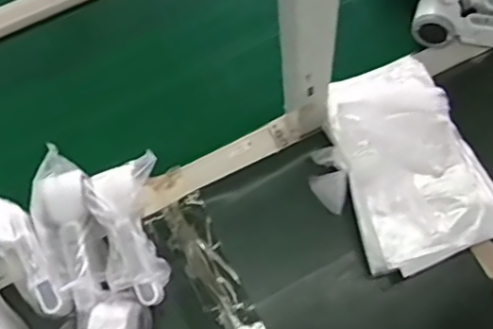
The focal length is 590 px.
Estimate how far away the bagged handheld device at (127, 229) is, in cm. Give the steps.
Opposite edges: (130, 161), (147, 306)
Physical size ≈ 17.3 cm
Apparent size = √((147 − 130)² + (306 − 161)²) = 146 px
Depth = focal length × physical size / apparent size = 590 × 17.3 / 146 = 69.9 cm
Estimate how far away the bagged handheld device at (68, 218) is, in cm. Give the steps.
Opposite edges: (47, 144), (91, 308)
Physical size ≈ 20.0 cm
Apparent size = √((91 − 47)² + (308 − 144)²) = 170 px
Depth = focal length × physical size / apparent size = 590 × 20.0 / 170 = 69.4 cm
